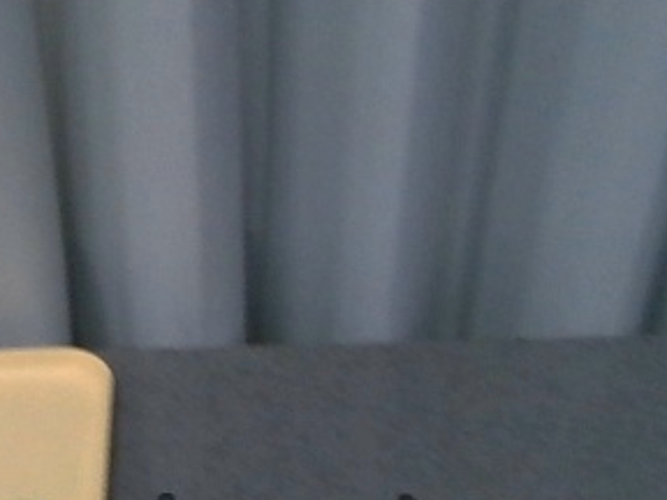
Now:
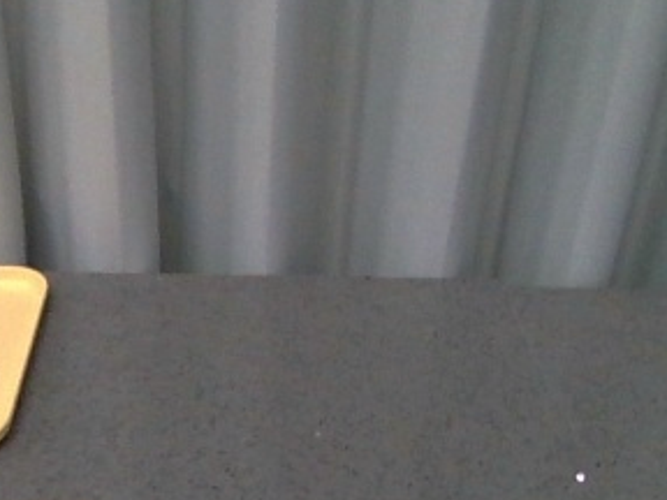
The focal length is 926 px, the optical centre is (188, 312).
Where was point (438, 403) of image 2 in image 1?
out of view
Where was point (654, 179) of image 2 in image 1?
out of view
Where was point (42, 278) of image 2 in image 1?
[104, 365]
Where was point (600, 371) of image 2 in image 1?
out of view
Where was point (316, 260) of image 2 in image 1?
[439, 315]
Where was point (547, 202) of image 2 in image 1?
out of view
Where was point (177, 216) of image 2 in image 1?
[263, 268]
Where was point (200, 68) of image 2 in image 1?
[299, 77]
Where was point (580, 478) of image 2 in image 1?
out of view
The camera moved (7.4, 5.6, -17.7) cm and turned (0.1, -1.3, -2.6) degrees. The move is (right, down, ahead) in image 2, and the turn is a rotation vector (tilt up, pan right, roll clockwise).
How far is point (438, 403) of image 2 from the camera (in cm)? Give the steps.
In image 1: out of view, so can't triangulate
Depth: about 59.4 cm
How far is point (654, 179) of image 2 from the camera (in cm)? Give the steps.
In image 1: out of view, so can't triangulate
Depth: about 72.4 cm
